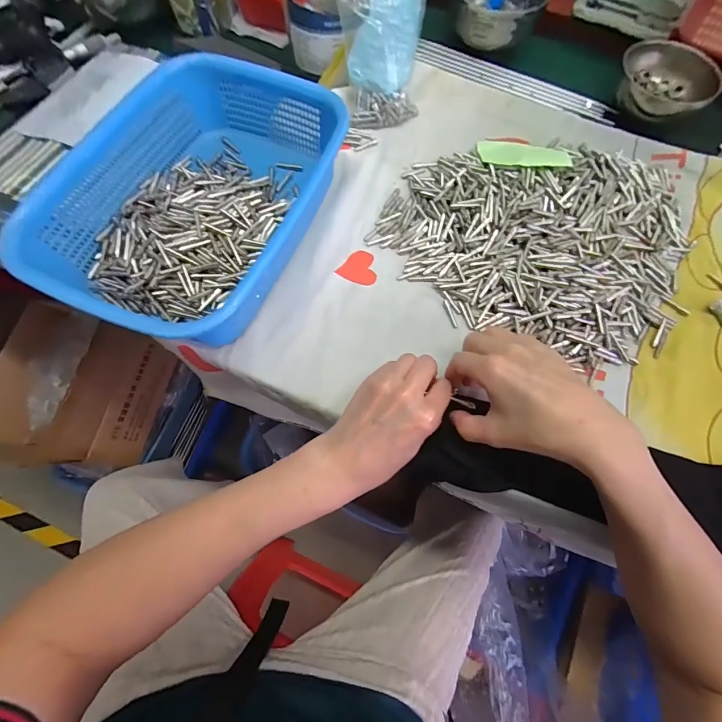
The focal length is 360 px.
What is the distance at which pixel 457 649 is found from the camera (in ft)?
1.480

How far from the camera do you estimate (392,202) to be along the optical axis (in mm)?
390

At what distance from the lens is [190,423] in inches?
36.95

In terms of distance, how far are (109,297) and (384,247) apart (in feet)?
0.869

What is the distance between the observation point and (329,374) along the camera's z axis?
328 mm

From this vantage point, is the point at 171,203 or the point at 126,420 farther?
the point at 126,420

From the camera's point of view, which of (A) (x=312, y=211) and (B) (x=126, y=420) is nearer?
(A) (x=312, y=211)

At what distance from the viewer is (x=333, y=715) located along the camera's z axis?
349 mm

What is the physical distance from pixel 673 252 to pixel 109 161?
0.560 m

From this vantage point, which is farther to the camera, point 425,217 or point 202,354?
point 425,217

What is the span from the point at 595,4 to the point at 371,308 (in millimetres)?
510

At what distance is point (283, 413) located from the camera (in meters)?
0.443

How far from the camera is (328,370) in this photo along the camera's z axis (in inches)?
12.93

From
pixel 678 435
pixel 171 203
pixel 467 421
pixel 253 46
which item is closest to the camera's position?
pixel 467 421

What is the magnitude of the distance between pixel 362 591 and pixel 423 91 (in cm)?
65.4

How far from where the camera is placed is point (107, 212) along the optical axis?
35.7 centimetres

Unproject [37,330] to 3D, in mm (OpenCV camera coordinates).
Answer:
(-636, -60, 730)

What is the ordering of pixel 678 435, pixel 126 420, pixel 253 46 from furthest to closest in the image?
1. pixel 126 420
2. pixel 253 46
3. pixel 678 435

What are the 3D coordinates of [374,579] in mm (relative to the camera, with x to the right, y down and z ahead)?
(20, 312, 520)

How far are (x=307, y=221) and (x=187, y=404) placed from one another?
0.706m

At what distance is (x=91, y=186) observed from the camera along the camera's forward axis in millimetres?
340

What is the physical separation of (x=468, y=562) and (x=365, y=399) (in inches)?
15.23

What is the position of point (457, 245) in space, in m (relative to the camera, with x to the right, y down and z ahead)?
(0.097, -0.116, 0.360)
